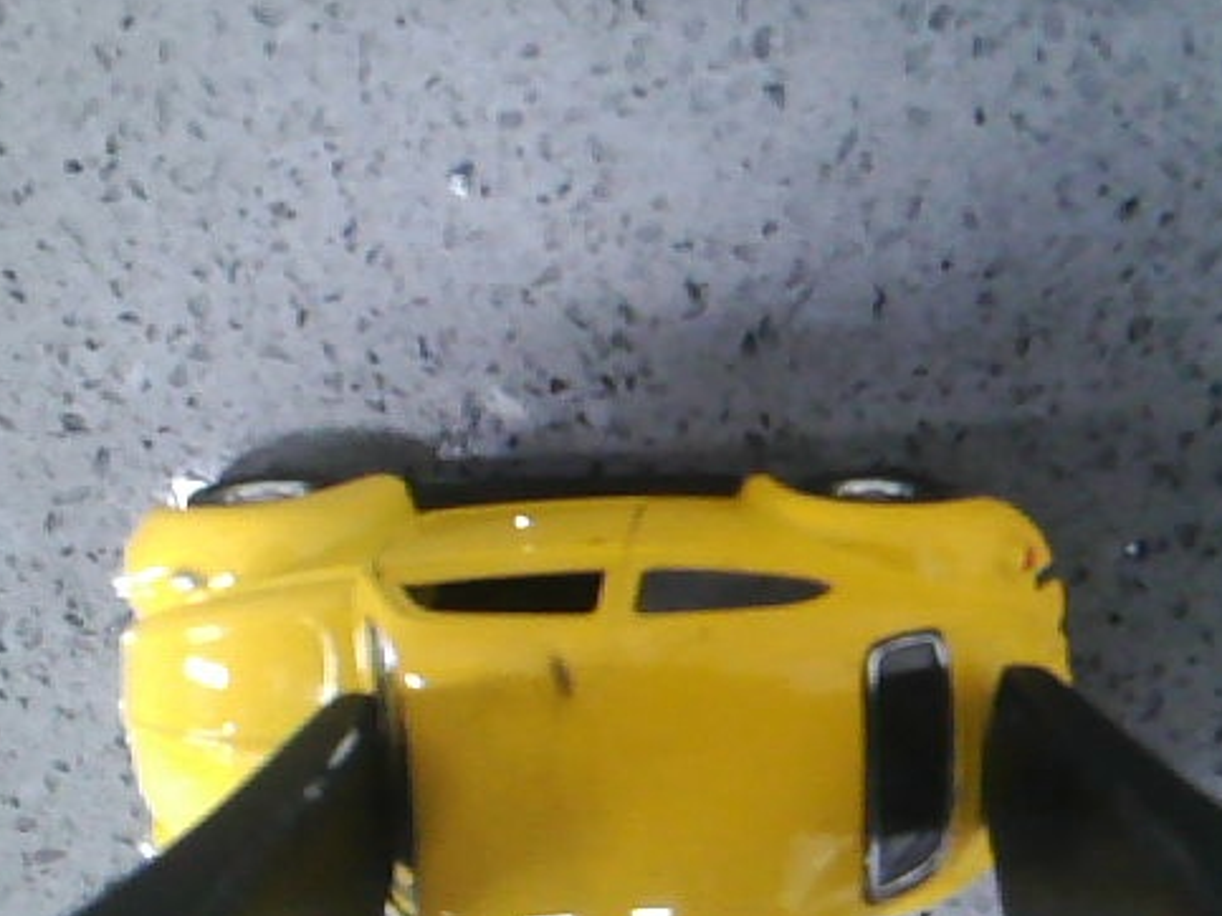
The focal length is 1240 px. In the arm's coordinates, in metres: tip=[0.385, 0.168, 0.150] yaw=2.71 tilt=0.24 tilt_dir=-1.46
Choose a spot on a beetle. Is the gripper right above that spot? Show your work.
Beetle: at (598, 719)
Going straight down, the gripper lands at: (712, 778)
Offset right in the picture ≈ -0.010 m
Offset up in the picture ≈ 0.007 m
Picture right, in the arm's axes = (cos(yaw), sin(yaw)) = (cos(2.71), sin(2.71)) = (-0.908, 0.418)
Picture up, in the arm's axes = (-sin(yaw), cos(yaw)) = (-0.418, -0.908)
Move = offset right × picture right + offset up × picture up = -0.010 × (-0.908, 0.418) + 0.007 × (-0.418, -0.908) = (0.006, -0.011) m
New position = tip + move = (0.385, 0.168) + (0.006, -0.011) = (0.391, 0.157) m
Distance to move = √(0.006² + (-0.011)²) = 0.013 m
Lined up (within 0.02 m)? 0.013 < 0.02, so yes
